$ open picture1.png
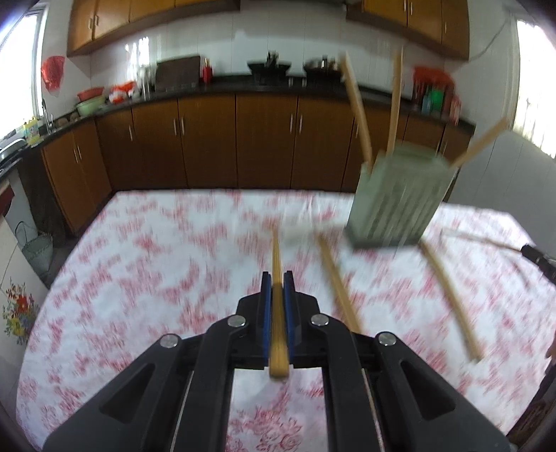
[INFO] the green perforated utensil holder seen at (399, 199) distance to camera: 10 inches
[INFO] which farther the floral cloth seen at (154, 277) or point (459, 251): point (459, 251)
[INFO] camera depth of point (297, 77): 52 inches
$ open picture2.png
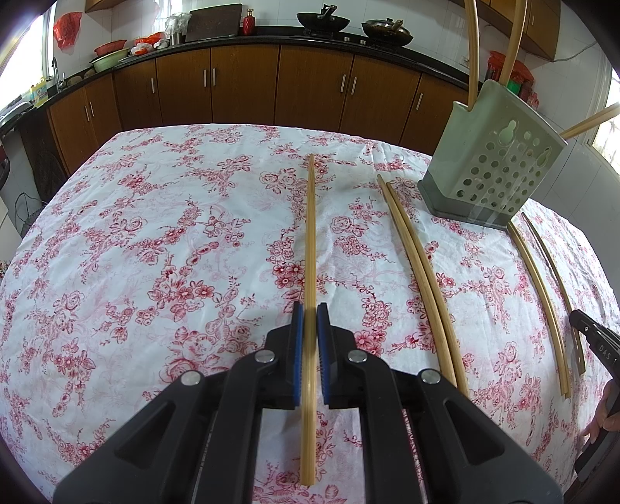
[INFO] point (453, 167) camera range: 7 inches
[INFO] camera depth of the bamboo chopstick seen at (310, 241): 6 inches
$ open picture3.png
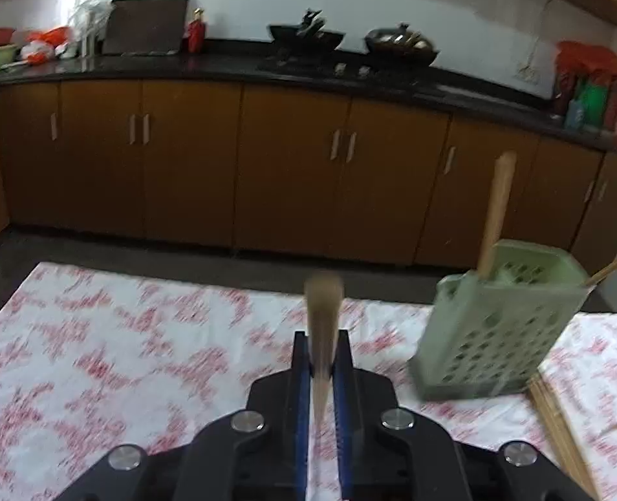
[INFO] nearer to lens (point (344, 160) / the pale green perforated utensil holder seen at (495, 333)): the pale green perforated utensil holder seen at (495, 333)
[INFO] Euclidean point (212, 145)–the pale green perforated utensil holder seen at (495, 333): 50 inches
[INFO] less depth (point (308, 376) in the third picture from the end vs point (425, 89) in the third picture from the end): point (308, 376) in the third picture from the end
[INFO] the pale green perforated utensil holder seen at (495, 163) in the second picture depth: 6 inches
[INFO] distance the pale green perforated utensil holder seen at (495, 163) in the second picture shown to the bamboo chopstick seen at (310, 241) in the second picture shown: 7 inches
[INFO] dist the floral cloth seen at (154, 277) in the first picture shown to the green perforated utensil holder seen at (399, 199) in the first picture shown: 13 inches
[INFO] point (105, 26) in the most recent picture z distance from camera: 61 inches
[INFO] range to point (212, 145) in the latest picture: 55 inches
